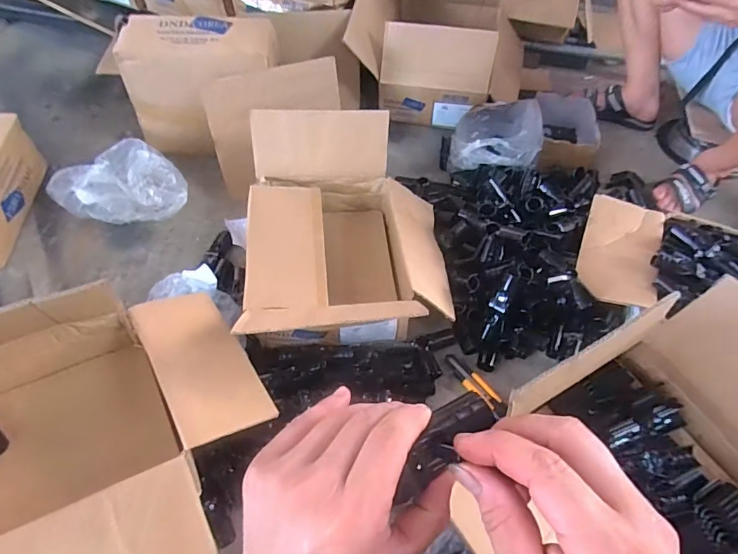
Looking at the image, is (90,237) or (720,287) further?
(90,237)

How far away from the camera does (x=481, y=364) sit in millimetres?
864

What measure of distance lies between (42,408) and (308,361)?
15.96 inches

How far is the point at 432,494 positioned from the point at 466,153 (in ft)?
3.110

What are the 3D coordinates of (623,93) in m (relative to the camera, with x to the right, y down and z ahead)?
(0.720, -0.519, 1.377)

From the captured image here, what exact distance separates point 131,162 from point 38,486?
64.4cm

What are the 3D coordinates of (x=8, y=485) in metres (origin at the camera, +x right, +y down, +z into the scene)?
(-0.492, 0.284, 0.630)

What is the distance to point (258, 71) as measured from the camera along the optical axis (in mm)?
1000

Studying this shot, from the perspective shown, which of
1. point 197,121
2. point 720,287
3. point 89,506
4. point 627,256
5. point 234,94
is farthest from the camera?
point 197,121

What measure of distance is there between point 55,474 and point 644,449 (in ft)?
2.801

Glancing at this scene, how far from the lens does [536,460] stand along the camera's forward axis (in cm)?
22.3

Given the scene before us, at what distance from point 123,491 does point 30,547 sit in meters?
0.104

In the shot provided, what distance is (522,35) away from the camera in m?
1.450

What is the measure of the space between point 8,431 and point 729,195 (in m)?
1.650

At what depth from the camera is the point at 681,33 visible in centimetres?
128.7

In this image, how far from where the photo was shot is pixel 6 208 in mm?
927

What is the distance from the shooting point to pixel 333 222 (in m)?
1.009

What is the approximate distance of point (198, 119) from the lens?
3.577ft

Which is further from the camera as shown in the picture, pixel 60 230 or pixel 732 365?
pixel 60 230

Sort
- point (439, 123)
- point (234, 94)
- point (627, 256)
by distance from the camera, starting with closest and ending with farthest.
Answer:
point (627, 256)
point (234, 94)
point (439, 123)

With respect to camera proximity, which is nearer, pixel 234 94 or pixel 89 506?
pixel 89 506

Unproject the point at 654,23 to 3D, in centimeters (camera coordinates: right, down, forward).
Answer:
(76.8, -68.1, 130.8)

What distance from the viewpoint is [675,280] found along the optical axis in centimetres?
84.3
